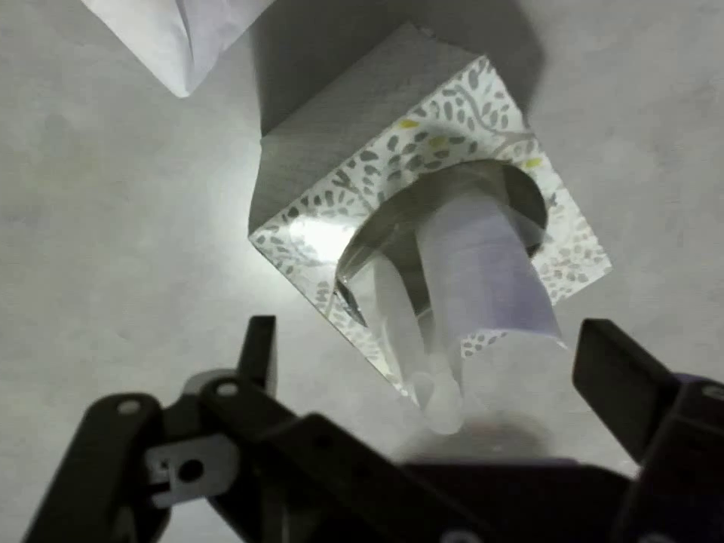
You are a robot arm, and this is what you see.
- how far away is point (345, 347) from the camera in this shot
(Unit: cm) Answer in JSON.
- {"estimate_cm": 42.2}
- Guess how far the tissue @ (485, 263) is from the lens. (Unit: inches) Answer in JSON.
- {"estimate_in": 7.6}
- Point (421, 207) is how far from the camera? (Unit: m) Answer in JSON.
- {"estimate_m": 0.219}
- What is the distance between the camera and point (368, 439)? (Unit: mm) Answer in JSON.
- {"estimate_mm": 474}
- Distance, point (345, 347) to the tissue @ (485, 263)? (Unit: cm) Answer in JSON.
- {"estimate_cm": 24.4}
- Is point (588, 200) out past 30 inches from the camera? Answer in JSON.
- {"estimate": false}
